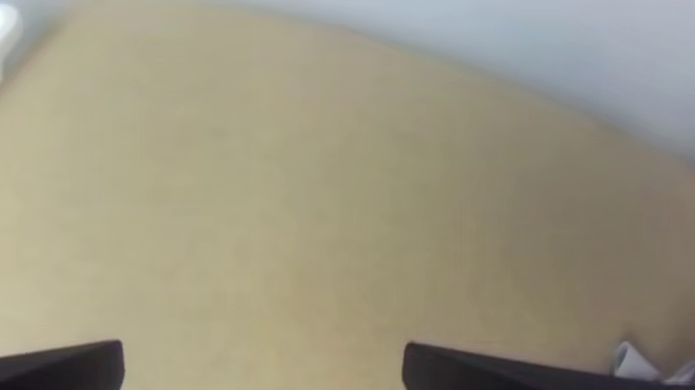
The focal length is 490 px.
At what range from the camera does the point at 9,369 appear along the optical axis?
0.056 m

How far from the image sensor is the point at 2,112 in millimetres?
281

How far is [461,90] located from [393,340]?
284mm

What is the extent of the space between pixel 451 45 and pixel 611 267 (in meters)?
0.432

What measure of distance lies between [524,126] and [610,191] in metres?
0.106

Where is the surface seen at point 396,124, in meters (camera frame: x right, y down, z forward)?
(0.040, -0.056, 0.384)

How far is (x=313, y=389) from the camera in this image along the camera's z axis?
22.0cm

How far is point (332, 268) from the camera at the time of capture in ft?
0.893

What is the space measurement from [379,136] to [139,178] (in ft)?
0.586

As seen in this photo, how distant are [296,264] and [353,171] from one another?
0.090 metres

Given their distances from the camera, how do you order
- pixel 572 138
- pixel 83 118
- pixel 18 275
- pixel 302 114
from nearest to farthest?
1. pixel 18 275
2. pixel 83 118
3. pixel 302 114
4. pixel 572 138

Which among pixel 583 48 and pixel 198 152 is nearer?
pixel 198 152

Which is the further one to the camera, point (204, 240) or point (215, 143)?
point (215, 143)

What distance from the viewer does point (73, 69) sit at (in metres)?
0.331

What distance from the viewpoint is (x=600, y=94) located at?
70.7cm

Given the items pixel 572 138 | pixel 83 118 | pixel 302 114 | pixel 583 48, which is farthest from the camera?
pixel 583 48

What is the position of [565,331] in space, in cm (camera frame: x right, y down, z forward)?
(14.8, 8.6, 29.1)

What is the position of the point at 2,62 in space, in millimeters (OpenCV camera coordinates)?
(-265, -113, 301)

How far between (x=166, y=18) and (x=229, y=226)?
253mm

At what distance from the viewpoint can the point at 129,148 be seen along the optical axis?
29.1 centimetres

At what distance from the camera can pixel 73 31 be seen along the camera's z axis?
1.203ft

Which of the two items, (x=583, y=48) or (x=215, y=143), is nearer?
(x=215, y=143)

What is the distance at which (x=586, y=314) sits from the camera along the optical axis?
0.307 metres
